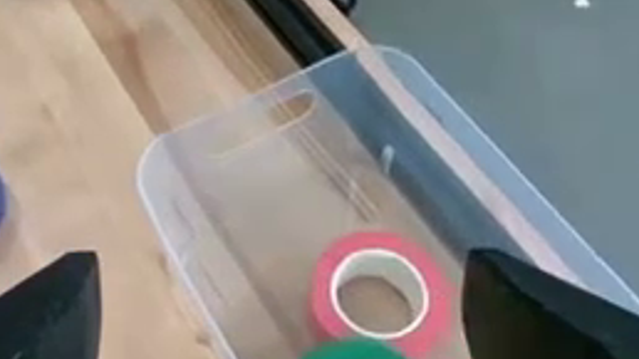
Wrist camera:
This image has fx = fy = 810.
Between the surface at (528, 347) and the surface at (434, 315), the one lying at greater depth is the surface at (434, 315).
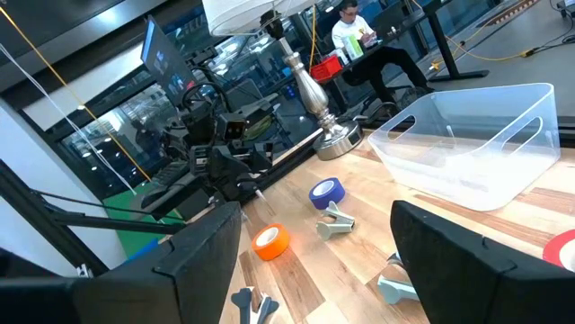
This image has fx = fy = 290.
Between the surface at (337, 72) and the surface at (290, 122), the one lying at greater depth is the surface at (290, 122).
